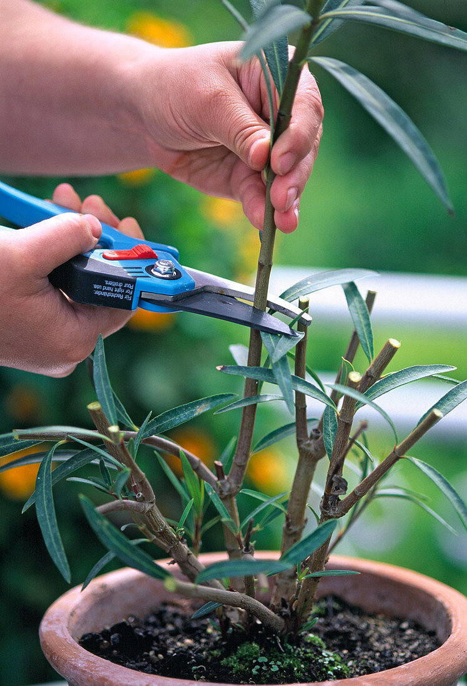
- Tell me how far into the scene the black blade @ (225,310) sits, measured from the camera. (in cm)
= 51
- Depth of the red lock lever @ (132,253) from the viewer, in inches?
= 22
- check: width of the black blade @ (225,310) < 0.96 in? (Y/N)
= Y.
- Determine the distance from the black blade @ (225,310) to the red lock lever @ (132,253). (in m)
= 0.08
